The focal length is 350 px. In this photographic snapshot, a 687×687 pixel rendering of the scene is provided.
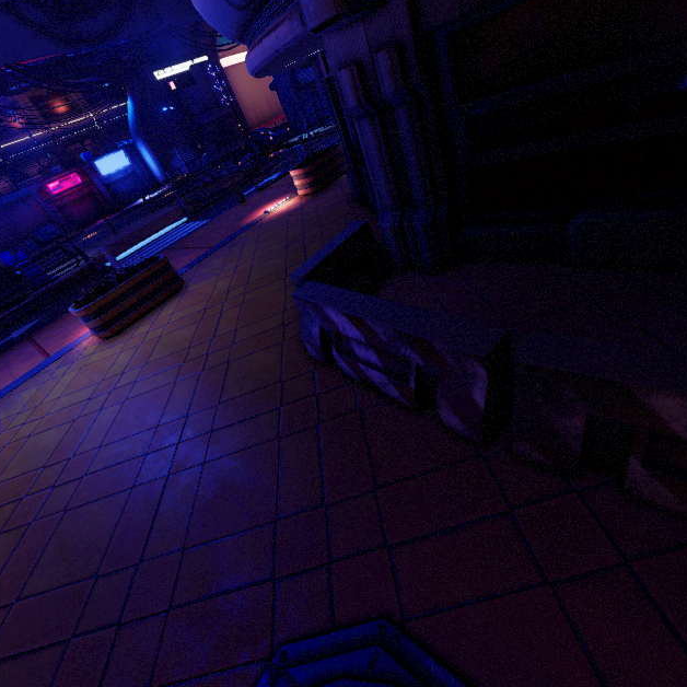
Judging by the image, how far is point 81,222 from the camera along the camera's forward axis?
36.4 meters

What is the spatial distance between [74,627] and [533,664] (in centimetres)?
339

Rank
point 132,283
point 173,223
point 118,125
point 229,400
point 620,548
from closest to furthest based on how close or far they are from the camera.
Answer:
1. point 620,548
2. point 229,400
3. point 132,283
4. point 173,223
5. point 118,125

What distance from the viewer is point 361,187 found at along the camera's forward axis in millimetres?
8192

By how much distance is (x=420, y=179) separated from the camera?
175 inches

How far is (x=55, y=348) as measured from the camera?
851 centimetres

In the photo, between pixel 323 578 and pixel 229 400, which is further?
pixel 229 400

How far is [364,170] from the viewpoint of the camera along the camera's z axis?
656 cm

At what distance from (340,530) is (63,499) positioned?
11.7 feet

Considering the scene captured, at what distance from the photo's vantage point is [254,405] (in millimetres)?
4195

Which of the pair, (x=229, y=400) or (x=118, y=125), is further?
(x=118, y=125)

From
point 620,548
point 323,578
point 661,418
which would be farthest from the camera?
point 323,578

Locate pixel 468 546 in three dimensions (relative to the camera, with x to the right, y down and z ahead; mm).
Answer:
(828, 1342, 2303)

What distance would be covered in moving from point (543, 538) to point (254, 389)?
3.33 meters

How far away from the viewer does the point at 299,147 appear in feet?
78.7

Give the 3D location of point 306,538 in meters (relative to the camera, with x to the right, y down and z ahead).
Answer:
(-0.28, 1.53, 2.72)

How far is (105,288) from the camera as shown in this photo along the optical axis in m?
7.55

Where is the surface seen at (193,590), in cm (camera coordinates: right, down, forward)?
(-117, 193, 272)

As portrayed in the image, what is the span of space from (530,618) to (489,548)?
39 cm

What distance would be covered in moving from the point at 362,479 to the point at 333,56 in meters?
4.58

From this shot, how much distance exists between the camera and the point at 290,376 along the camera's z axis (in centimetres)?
437

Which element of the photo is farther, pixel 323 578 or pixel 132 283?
pixel 132 283

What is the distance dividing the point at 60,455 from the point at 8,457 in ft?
4.14
